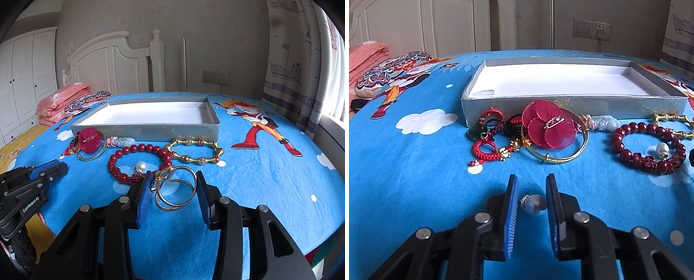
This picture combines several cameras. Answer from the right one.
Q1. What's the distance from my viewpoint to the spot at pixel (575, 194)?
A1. 13.1 cm or so.

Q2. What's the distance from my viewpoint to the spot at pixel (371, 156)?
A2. 17.0 cm or so.

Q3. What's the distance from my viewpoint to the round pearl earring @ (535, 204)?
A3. 11.3 cm or so.

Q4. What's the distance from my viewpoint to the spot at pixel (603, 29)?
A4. 73.3 cm or so.

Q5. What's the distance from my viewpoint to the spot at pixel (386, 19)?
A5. 81.6 cm or so.

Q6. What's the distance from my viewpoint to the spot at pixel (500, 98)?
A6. 18.6 cm or so.

